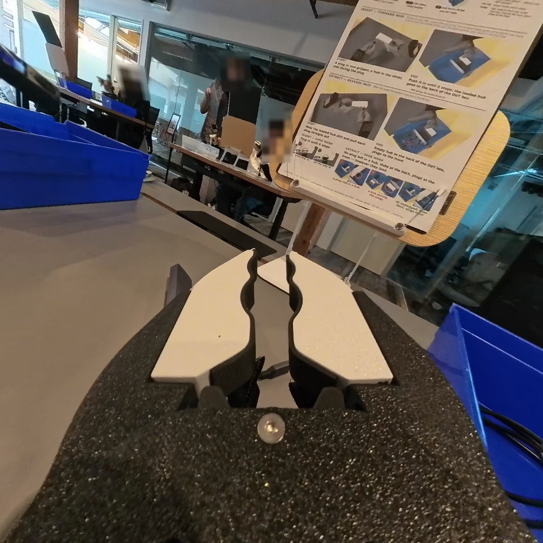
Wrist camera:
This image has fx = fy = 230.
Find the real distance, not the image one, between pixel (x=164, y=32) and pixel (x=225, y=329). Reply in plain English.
Somewhere around 659 centimetres.

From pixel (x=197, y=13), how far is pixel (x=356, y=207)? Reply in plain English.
572 centimetres

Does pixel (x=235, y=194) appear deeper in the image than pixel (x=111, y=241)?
yes

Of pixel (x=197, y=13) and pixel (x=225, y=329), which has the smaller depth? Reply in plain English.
Pixel (x=225, y=329) is nearer.

